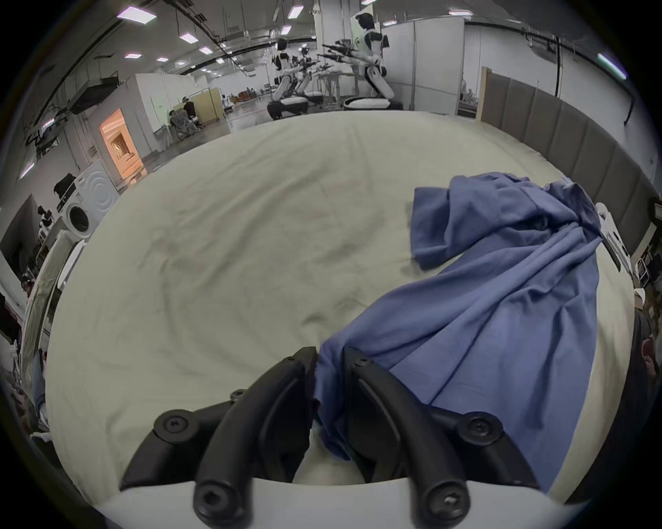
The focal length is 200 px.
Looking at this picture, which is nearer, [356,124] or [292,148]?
[292,148]

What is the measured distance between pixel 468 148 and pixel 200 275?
0.571m

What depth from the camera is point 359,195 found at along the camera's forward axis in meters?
0.206

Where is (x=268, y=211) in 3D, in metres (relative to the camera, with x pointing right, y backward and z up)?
(-0.069, -0.204, 0.060)

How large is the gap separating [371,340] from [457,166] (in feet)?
1.079

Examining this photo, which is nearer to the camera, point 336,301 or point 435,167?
point 336,301

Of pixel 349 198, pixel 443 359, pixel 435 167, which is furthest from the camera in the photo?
pixel 435 167

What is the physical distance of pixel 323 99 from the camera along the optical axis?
3549 millimetres

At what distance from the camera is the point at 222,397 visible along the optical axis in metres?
0.095

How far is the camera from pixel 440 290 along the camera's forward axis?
0.383ft

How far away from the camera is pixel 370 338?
104mm

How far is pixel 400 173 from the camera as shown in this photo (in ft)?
0.798

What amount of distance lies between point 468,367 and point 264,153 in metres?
0.444

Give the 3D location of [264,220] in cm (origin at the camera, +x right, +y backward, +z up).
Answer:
(-6.9, -19.2, 4.6)

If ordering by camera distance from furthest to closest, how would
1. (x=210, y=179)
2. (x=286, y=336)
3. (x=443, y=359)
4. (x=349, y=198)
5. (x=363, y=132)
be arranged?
(x=363, y=132) → (x=210, y=179) → (x=349, y=198) → (x=286, y=336) → (x=443, y=359)

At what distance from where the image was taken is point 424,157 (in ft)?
0.929

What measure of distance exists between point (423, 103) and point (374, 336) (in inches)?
142.07

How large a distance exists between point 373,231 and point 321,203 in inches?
2.66

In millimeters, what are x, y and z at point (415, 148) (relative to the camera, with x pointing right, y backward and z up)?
(164, -313, 227)

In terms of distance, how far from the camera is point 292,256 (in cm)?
15.4

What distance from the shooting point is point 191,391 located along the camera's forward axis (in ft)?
0.314

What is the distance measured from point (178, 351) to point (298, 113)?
382.1cm

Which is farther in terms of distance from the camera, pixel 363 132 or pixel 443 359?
pixel 363 132
